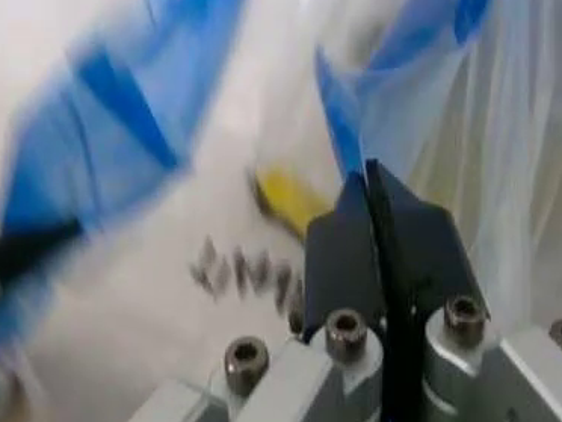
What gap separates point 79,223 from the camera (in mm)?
223

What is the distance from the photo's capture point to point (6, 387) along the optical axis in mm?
854

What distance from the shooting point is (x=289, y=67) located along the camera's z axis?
37.2 cm

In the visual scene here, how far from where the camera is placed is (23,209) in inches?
8.39

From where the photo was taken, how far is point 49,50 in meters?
0.499

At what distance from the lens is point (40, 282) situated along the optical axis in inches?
8.43

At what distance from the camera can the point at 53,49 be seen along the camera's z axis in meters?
0.494

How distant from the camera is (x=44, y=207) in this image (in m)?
0.214

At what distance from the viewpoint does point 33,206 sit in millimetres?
213

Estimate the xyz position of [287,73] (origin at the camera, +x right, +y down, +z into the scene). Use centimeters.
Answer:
(0.6, -7.9, 37.5)
